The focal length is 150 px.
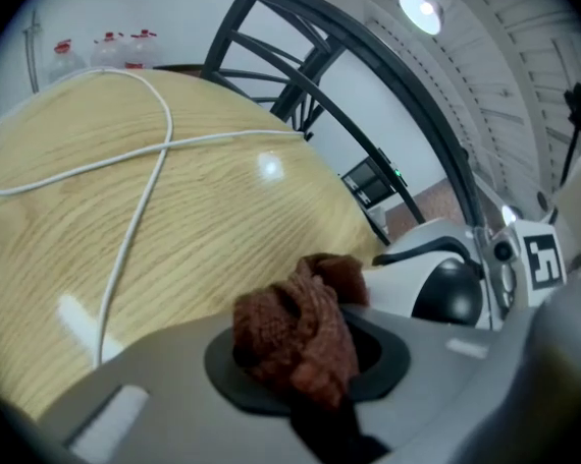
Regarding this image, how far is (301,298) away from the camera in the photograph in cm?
8.1

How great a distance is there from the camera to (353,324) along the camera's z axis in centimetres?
7.3

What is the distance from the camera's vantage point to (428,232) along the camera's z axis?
10.7 centimetres

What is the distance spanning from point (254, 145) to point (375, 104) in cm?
371.4

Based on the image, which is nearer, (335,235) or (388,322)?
(388,322)

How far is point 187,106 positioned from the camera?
12.3 centimetres

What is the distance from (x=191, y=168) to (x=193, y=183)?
1.5 centimetres

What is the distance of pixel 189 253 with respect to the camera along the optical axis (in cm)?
8.7

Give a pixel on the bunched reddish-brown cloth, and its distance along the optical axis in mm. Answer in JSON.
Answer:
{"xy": [292, 327], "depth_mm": 72}

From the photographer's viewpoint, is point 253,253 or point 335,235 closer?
point 253,253

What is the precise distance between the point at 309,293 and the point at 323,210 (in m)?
0.122

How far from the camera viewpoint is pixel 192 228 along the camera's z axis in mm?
94

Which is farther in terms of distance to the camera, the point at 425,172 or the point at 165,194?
the point at 425,172

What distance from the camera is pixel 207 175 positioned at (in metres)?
0.114

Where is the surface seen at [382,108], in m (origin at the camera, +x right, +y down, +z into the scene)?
(1.854, -2.546, 2.300)

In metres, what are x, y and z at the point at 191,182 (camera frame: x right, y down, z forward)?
(-0.076, -0.037, 0.104)

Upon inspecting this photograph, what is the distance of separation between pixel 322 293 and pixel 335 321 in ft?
0.056

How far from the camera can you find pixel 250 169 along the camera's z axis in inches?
5.61
